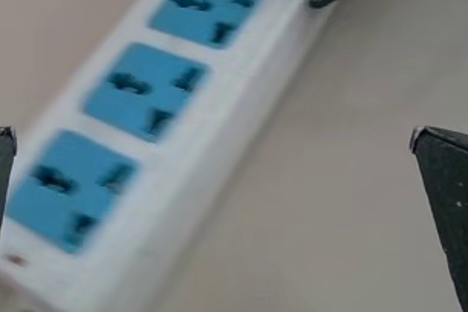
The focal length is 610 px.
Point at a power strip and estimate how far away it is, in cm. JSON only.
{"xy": [123, 165], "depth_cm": 18.4}
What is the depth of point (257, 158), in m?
0.214
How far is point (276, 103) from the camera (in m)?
0.224
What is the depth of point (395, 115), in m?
0.213
